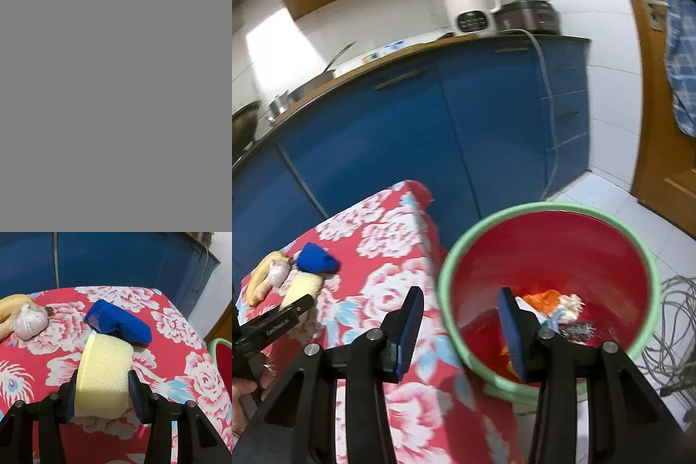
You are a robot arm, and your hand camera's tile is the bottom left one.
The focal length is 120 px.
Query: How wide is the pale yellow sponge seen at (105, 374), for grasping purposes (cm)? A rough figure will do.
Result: Something like 5 centimeters.
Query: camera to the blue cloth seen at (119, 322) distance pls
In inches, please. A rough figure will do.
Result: 5 inches or so.
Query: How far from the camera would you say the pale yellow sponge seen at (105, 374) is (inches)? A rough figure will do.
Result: Approximately 4 inches.
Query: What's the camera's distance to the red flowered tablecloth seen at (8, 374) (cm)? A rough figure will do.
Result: The camera is 11 centimeters from the red flowered tablecloth seen at (8, 374).
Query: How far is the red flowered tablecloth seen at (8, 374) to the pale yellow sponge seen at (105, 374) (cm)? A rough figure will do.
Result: 12 centimeters
